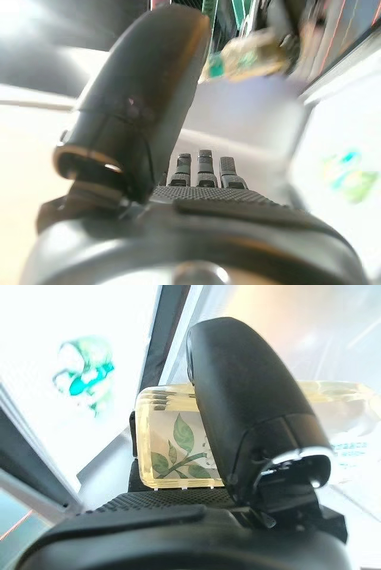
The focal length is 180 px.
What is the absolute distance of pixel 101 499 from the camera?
0.581 m

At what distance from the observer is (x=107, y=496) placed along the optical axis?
592 mm
